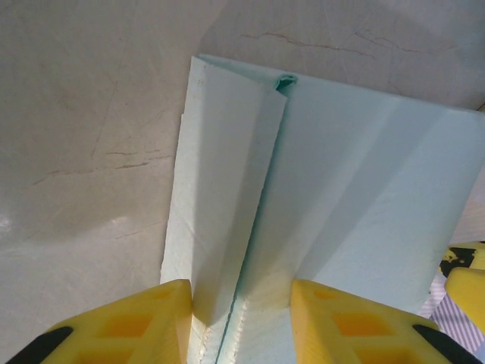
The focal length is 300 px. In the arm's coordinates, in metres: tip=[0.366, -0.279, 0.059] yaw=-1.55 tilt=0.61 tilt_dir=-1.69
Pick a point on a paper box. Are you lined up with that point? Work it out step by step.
Paper box: at (363, 190)
Going straight down, the gripper lands at: (240, 295)
Offset right in the picture ~ 0.049 m
Offset up in the picture ~ 0.022 m
Picture right, in the arm's axes = (cos(yaw), sin(yaw)) = (cos(-1.55), sin(-1.55)) = (0.021, -1.000)
Picture up, in the arm's axes = (-sin(yaw), cos(yaw)) = (1.000, 0.021)
Move = offset right * picture right + offset up * picture up = 0.049 * (0.021, -1.000) + 0.022 * (1.000, 0.021) = (0.023, -0.049) m
Goal = tip + move = (0.366, -0.279) + (0.023, -0.049) = (0.389, -0.328) m
Length of the move = sqrt(0.023**2 + (-0.049)**2) = 0.054 m
Lined up (within 0.02 m)? 0.054 >= 0.02, so no
